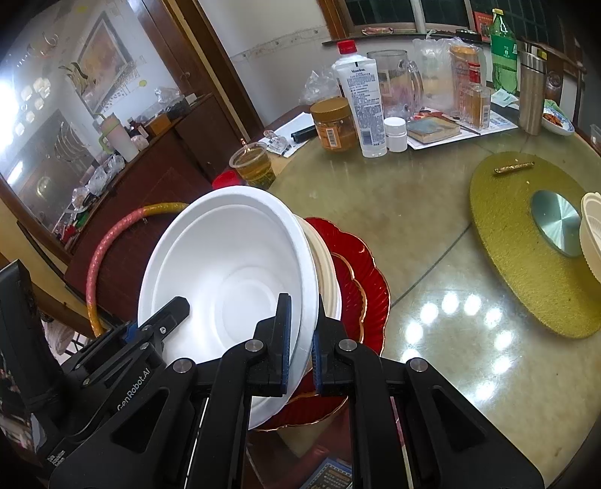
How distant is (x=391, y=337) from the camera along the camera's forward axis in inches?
8.27

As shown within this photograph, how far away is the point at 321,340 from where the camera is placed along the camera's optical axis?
0.274 feet

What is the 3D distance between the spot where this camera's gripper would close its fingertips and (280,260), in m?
0.04

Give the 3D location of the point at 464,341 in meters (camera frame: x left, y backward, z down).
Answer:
(-0.171, -0.176, 0.097)

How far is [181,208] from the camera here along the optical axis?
3.062 feet

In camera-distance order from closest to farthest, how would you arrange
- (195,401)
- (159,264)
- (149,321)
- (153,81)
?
1. (195,401)
2. (149,321)
3. (159,264)
4. (153,81)

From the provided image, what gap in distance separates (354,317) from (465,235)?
19.3 cm

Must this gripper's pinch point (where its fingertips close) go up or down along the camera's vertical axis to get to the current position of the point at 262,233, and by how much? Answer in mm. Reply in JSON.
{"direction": "up", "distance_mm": 45}

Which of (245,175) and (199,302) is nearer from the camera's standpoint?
(199,302)

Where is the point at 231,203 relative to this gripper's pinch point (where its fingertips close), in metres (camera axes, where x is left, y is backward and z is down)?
(0.045, -0.018, -0.065)

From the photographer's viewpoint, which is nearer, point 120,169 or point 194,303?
point 194,303

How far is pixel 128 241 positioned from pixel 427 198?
103.4cm

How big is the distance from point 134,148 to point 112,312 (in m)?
0.74

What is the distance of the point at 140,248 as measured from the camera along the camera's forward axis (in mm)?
843

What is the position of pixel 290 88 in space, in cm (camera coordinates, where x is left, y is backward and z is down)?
(5.6, -142.9, -116.2)

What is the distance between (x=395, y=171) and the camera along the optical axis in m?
0.34

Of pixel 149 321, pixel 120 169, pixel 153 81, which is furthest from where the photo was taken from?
pixel 153 81

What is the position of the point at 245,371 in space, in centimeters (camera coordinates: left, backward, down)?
(1.7, -6.6, 4.1)

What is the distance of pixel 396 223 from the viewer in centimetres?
28.7

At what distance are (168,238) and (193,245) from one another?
0.02 m

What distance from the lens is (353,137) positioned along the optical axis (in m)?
0.35

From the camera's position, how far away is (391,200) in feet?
1.02

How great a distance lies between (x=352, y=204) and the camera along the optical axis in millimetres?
330

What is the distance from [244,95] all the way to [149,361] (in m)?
1.71

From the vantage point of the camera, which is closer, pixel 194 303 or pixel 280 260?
pixel 280 260

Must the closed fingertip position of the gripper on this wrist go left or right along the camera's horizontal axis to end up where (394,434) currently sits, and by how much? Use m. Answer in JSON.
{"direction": "right", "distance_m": 0.023}

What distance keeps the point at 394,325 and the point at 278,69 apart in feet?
5.76
